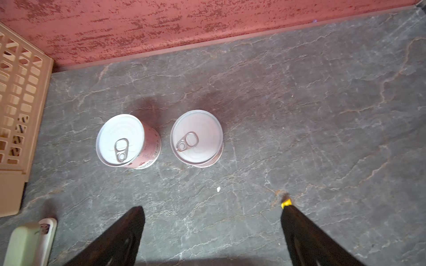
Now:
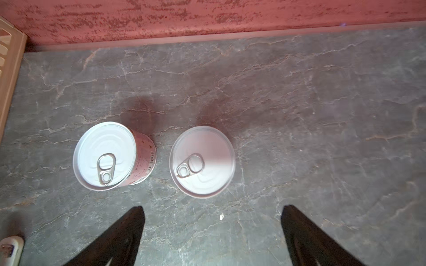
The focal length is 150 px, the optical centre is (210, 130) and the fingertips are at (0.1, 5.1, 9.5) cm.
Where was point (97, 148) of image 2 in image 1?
[114, 135]
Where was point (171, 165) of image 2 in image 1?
[172, 143]
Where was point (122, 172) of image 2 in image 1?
[134, 152]
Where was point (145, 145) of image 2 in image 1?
[152, 132]
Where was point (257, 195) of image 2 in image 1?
[248, 168]
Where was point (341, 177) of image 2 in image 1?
[320, 147]
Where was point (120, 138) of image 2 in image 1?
[132, 126]
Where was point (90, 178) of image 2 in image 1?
[110, 158]
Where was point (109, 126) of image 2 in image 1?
[122, 118]
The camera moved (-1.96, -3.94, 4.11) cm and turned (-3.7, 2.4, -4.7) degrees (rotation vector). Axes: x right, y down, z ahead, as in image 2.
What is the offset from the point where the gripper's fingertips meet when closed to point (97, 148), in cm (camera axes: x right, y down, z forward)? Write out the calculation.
Same point in image 1: (114, 135)
Lens distortion: small
Corrected for the turn = (114, 135) rotated by (3.7, -2.4, 4.7) degrees = (105, 117)
Parallax in y = 117 - 148 = -31 px
Pixels from centre = 117 - 130 = -13 px
Depth = (focal length * move down - pixels from centre * move ahead) / parallax = (150 * (-3.94) - (-13) * 4.11) / (-31) = (-591 - (-53.43)) / (-31) = -537.57 / (-31) = 17.3 cm
Right of the camera = (x - centre x) * depth / focal length = (97 - 210) * 17.3 / 150 = -13.0 cm
Down from the camera = (y - centre y) * depth / focal length = (148 - 130) * 17.3 / 150 = 2.1 cm
From the fingertips = (right, down, depth) - fingertips = (-13.0, 2.1, 17.3) - (0.1, 5.1, 9.5) = (-13.1, -3.0, 7.8) cm
Between the fingers? no
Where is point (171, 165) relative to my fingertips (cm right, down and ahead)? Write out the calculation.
Same point in image 1: (172, 143)
Lens distortion: small
Corrected for the turn = (172, 143) rotated by (3.7, -2.4, 4.7) degrees = (165, 130)
Parallax in y = 130 - 165 = -35 px
Pixels from centre = 130 - 130 = 0 px
Depth = (focal length * move down - pixels from centre * move ahead) / parallax = (150 * (-3.94) - 0 * 4.11) / (-35) = (-591 - 0) / (-35) = -591 / (-35) = 16.9 cm
Right of the camera ~ -4.4 cm
Down from the camera ~ 3.7 cm
From the fingertips = (right, down, depth) - fingertips = (-4.4, 3.7, 16.9) - (0.1, 5.1, 9.5) = (-4.5, -1.4, 7.4) cm
Between the fingers? no
